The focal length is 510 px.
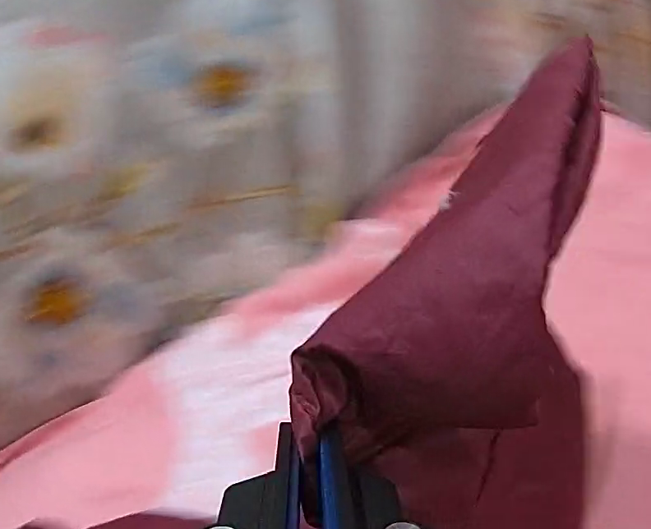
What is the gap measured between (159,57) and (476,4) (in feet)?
1.16

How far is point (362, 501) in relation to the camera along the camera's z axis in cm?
8.7

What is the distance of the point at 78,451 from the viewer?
0.47 m

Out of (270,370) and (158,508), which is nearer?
(158,508)

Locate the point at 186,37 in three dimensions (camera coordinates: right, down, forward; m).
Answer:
(-0.136, -0.231, 0.463)

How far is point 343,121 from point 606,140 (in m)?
0.28

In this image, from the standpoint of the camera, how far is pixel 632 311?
11.43 inches

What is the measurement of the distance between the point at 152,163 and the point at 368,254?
0.804 feet

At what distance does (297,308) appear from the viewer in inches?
20.46

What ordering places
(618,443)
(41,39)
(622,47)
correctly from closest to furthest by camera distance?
(618,443)
(41,39)
(622,47)

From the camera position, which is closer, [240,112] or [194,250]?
[240,112]

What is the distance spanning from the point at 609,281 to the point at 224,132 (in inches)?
15.38

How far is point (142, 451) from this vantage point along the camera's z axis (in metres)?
0.44

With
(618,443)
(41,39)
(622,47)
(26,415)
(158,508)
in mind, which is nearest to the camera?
(618,443)

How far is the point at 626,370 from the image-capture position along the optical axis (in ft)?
0.85

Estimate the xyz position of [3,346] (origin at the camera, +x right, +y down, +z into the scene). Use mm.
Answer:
(-366, 86, 490)

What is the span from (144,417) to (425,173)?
392mm

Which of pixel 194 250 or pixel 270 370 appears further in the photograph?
pixel 194 250

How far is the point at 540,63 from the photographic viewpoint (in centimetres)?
53.7

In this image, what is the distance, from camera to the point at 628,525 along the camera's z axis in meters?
0.18

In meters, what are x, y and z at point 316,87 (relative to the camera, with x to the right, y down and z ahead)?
(-0.008, -0.187, 0.515)

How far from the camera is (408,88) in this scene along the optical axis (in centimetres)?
52.7

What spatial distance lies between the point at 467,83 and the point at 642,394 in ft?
1.36
